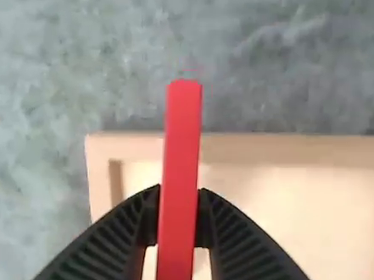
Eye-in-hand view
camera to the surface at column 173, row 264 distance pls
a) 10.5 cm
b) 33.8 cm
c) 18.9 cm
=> a
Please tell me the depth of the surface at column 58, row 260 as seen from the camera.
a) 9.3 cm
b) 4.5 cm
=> a
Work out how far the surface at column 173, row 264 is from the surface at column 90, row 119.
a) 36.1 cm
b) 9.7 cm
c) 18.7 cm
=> b
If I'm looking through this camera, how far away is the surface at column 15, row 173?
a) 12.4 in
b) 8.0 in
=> b
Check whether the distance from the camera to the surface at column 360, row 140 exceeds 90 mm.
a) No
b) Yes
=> b
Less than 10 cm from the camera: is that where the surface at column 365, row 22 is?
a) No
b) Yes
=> a
